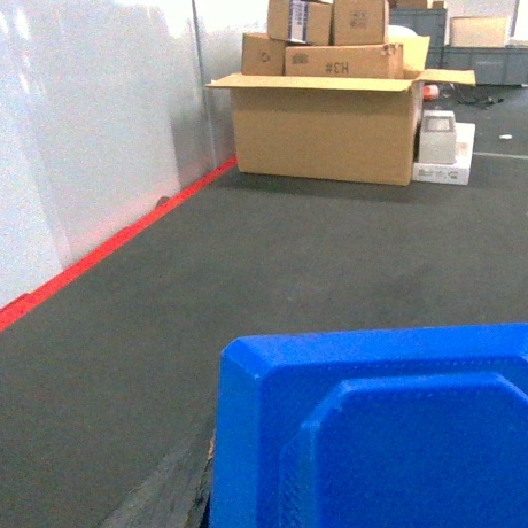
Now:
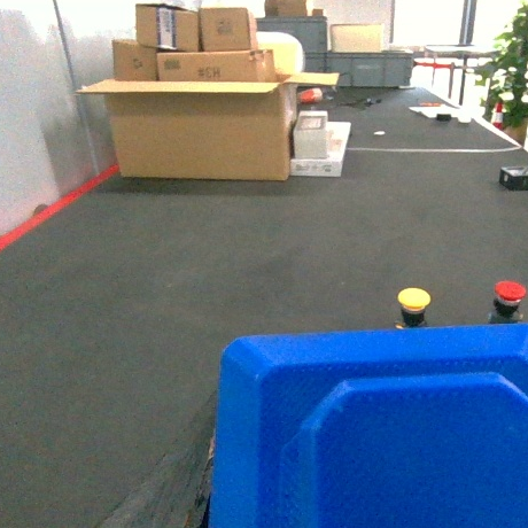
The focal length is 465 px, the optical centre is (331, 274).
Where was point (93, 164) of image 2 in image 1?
[214, 158]
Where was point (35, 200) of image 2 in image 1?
[158, 192]
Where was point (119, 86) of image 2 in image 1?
[246, 81]
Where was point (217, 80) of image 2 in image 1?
[345, 77]
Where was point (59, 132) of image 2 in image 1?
[184, 125]
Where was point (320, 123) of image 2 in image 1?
[449, 125]
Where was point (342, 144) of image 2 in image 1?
[469, 148]
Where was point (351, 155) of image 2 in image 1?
[477, 161]
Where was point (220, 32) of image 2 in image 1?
[353, 25]
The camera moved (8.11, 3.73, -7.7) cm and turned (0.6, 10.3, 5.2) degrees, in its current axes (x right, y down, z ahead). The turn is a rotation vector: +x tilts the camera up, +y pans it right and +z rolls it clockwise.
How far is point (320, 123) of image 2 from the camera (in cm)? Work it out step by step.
Match in image 1: (449, 125)
Lens distortion: small
Without the rotation = (449, 125) rotated by (-0.6, -10.3, -5.2) degrees = (350, 128)
Parallax in x = 350 - 320 = 30 px
Pixels from centre = 350 - 331 = 19 px
Depth = (focal length × move right - pixels from centre × move ahead) / parallax = (465 × 8.11 - 19 × (-7.7)) / 30 = (3771.15 - (-146.3)) / 30 = 3917.45 / 30 = 130.6 cm
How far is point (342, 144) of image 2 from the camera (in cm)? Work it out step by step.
Match in image 1: (469, 148)
Lens distortion: small
Without the rotation = (469, 148) rotated by (-0.6, -10.3, -5.2) degrees = (370, 150)
Parallax in x = 370 - 342 = 28 px
Pixels from centre = 370 - 331 = 39 px
Depth = (focal length × move right - pixels from centre × move ahead) / parallax = (465 × 8.11 - 39 × (-7.7)) / 28 = (3771.15 - (-300.3)) / 28 = 4071.45 / 28 = 145.4 cm
